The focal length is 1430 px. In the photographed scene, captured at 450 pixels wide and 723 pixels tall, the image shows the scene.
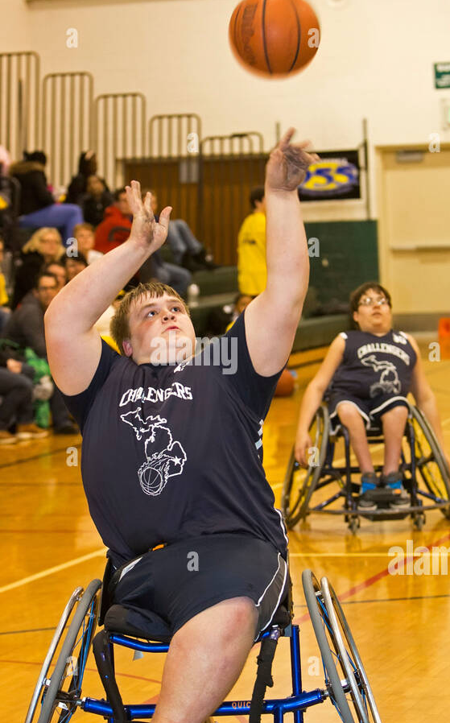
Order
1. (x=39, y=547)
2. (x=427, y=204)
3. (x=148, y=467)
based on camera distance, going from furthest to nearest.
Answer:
1. (x=427, y=204)
2. (x=39, y=547)
3. (x=148, y=467)

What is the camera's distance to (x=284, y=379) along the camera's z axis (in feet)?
39.2

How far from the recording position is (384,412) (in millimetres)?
6616

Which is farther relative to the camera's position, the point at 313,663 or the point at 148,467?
the point at 313,663

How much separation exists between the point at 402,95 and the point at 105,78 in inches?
140

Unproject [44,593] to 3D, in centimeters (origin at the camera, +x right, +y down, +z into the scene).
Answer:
(-70, 90, 552)

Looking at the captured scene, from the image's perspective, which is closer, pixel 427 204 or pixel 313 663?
pixel 313 663

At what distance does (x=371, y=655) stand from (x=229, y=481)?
1536mm

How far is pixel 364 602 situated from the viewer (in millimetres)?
5179

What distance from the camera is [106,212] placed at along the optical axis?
41.7 ft

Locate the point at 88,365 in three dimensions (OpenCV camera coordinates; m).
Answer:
(-0.31, 0.01, 3.26)

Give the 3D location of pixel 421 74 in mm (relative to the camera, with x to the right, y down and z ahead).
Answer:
(2258, -3300, 16561)

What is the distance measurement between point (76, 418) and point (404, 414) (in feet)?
11.1

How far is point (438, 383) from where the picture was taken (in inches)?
486

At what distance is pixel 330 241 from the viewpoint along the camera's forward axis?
16342 millimetres

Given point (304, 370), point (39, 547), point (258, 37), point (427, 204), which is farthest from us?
point (427, 204)

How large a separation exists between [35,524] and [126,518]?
3.94 metres

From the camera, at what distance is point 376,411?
6.62 metres

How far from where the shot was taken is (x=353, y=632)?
4.75 meters

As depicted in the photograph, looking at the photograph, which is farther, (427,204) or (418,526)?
(427,204)

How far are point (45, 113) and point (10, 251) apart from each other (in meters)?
4.69

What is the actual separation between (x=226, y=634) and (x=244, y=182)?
47.2ft

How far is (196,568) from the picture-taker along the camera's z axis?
9.93 ft
